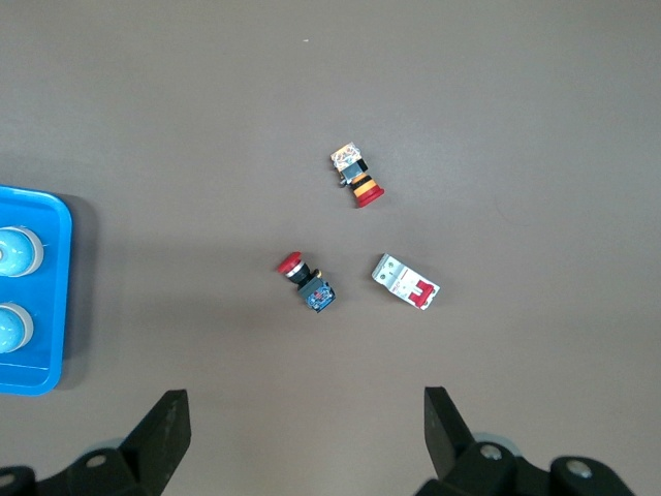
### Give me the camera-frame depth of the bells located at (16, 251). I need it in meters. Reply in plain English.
Seen from the camera, the bells located at (16, 251) lies at a depth of 0.482 m.

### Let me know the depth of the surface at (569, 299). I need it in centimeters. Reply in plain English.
The surface at (569, 299) sits 55.7 cm from the camera.

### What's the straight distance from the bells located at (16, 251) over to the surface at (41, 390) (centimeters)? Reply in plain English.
A string stretched from the bells located at (16, 251) to the surface at (41, 390) would measure 18.1 cm.

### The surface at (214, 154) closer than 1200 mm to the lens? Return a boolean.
true

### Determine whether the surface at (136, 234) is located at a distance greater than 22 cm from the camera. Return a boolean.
true

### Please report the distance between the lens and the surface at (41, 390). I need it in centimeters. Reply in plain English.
Seen from the camera, the surface at (41, 390) lies at a depth of 51.0 cm.

